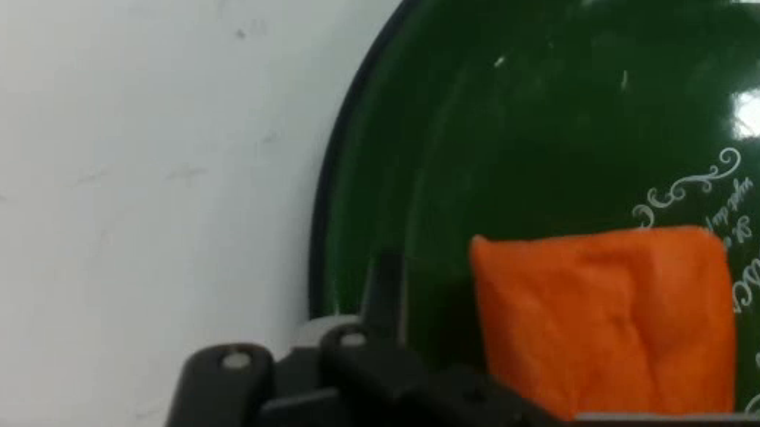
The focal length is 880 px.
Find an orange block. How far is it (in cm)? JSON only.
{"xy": [613, 319], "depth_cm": 18.7}
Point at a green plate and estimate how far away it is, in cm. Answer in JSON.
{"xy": [598, 73], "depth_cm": 24.9}
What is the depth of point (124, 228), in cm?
25.2
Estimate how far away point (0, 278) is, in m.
0.252
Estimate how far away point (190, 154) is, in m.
0.256
